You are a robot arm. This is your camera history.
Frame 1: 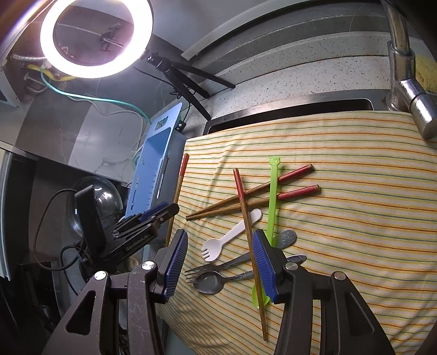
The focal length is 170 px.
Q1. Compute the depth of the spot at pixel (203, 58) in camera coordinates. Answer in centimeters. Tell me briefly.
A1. Approximately 33.3 centimeters.

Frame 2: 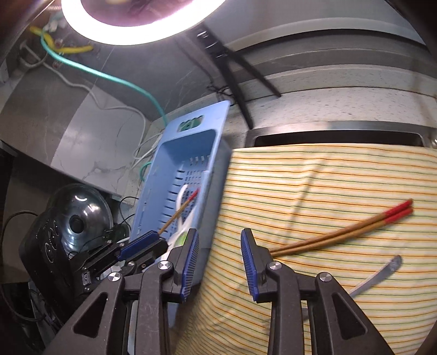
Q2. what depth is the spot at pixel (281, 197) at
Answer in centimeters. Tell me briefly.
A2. Roughly 20.5 centimeters from the viewpoint.

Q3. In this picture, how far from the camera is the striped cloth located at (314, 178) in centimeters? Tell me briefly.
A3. Approximately 18.5 centimeters.

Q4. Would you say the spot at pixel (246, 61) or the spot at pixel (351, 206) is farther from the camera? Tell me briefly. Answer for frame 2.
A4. The spot at pixel (246, 61).

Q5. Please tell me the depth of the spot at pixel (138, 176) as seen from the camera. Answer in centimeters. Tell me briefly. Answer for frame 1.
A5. Looks like 43.9 centimeters.

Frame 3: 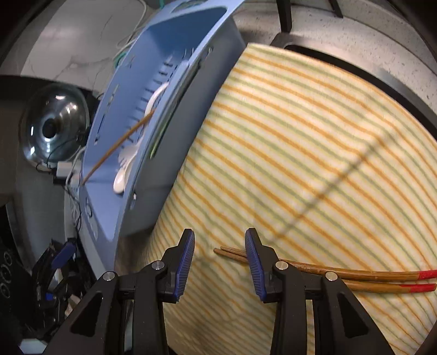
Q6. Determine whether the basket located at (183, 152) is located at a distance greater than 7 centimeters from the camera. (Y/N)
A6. Y

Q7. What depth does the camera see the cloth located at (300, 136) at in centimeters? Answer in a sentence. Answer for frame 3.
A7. The cloth located at (300, 136) sits about 10.1 centimeters away.

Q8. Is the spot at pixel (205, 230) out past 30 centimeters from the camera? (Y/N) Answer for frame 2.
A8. N

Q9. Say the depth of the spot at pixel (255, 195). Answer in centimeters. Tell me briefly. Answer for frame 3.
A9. Somewhere near 11.8 centimeters.

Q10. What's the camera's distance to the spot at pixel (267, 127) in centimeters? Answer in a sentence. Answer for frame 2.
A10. The spot at pixel (267, 127) sits about 30.3 centimeters away.

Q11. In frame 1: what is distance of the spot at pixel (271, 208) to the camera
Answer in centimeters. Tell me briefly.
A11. Roughly 17.3 centimeters.

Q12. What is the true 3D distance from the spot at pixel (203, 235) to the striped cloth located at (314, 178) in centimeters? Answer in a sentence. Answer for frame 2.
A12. The distance is about 16.8 centimeters.

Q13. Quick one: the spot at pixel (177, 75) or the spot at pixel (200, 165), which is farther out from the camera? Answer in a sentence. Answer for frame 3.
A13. The spot at pixel (200, 165) lies farther out.

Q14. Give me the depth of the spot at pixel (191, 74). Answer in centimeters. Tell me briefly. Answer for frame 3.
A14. Around 10.2 centimeters.

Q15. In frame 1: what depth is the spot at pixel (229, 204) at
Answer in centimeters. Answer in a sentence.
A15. It's about 23.1 centimeters away.

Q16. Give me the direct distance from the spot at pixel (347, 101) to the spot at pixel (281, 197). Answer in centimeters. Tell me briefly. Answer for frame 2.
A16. Around 23.1 centimeters, point to point.

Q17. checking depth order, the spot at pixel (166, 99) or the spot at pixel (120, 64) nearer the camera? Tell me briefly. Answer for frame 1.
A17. Should be the spot at pixel (120, 64).

